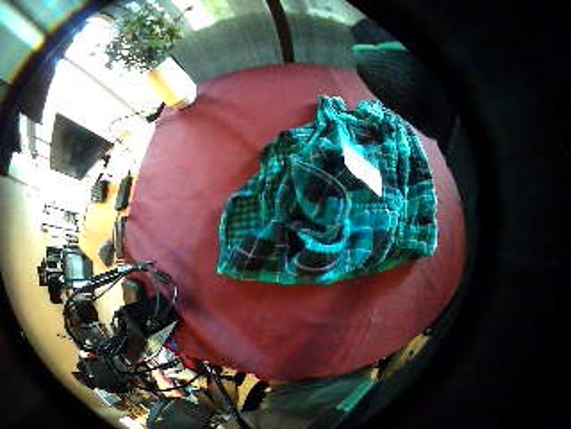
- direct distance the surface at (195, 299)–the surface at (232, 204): 167 mm
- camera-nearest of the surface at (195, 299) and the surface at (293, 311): the surface at (293, 311)
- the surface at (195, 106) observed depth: 288 mm
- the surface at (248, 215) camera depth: 194 mm
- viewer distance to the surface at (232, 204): 198 mm
